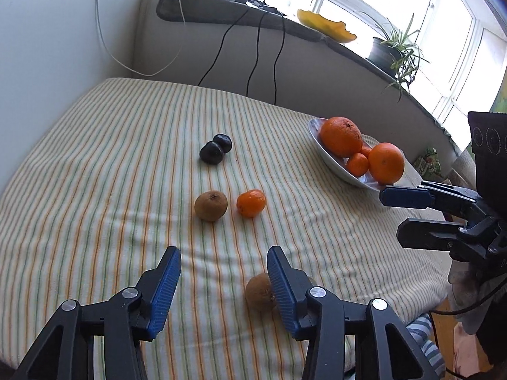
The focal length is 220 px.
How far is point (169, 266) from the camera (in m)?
0.096
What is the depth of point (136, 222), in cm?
16.4
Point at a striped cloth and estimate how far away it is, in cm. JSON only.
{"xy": [91, 210], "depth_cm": 15.9}
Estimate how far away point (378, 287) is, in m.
0.174
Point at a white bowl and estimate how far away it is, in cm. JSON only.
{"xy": [331, 162], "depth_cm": 26.8}
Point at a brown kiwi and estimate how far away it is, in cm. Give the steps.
Position in the image: (210, 205)
Opposite edges: (194, 206), (227, 206)
Apparent size = 227 - 194 = 33 px
Actual size ≈ 2.7 cm
Depth = focal length · actual size / apparent size = 220 · 2.7 / 33 = 18.0 cm
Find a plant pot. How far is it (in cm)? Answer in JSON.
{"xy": [382, 56], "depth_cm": 46.4}
